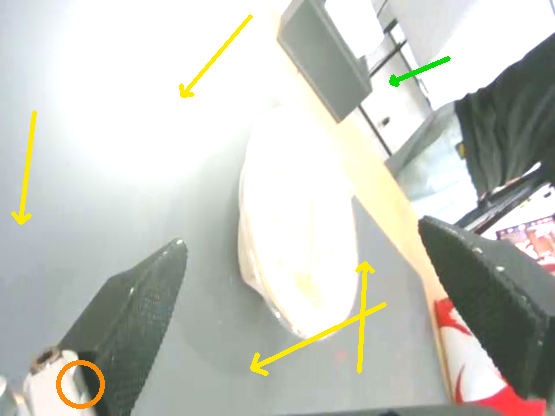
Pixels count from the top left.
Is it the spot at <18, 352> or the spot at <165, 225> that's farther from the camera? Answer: The spot at <165, 225>.
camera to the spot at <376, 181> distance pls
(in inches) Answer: About 27.0 inches.
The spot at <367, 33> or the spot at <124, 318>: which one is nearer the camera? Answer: The spot at <124, 318>.
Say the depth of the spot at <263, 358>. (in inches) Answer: About 9.6 inches.
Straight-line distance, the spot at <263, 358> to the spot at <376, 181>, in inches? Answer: About 20.9 inches.
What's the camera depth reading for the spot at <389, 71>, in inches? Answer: About 99.3 inches.
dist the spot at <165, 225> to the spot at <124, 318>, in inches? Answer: About 5.9 inches.
